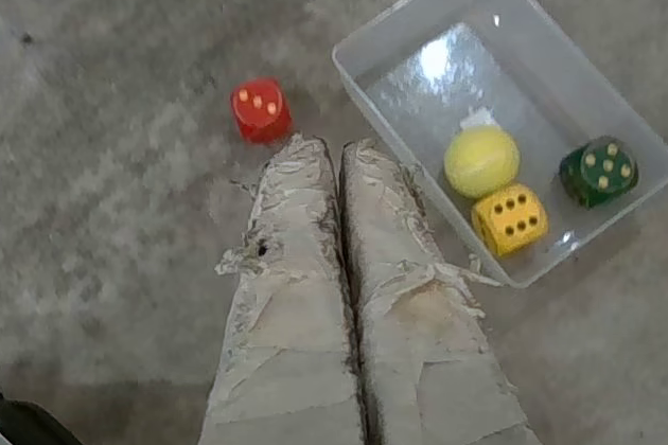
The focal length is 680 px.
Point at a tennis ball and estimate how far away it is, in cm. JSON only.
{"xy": [480, 162], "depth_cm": 58.7}
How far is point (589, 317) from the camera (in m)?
0.614
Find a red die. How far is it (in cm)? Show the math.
Location: (260, 110)
Opposite edges: (235, 121), (287, 102)
Size in pixels = sqrt((287 - 235)^2 + (121 - 102)^2) = 55 px
Physical size: about 5.1 cm
Distance = focal length * physical size / size in pixels = 680 * 5.1 / 55 = 63.1 cm
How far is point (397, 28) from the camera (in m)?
0.663
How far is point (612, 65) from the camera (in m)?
0.661
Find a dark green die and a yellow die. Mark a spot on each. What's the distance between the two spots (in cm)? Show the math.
Dark green die: at (597, 172), depth: about 58.5 cm
Yellow die: at (509, 218), depth: about 58.0 cm
Offset in the image plane: about 8.8 cm
Depth offset = 58.5 - 58.0 = 0.5 cm
Total distance = sqrt(offset in the image plane^2 + depth offset^2) = sqrt(8.8^2 + 0.5^2) = 8.8 cm
